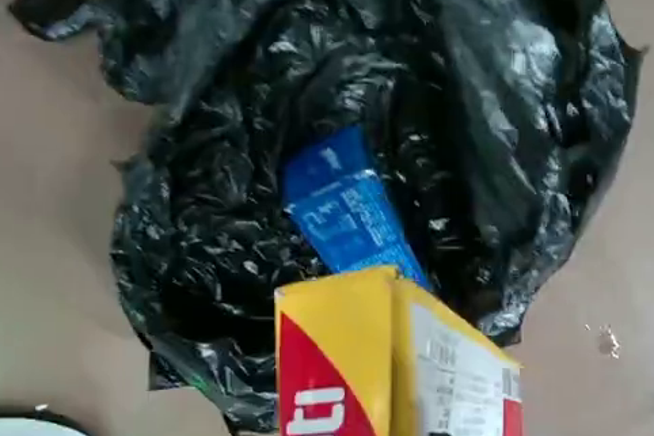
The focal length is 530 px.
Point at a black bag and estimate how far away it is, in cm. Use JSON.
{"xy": [483, 71], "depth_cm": 26.4}
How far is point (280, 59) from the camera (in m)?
0.298
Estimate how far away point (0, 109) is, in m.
0.290
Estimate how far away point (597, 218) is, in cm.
46.7
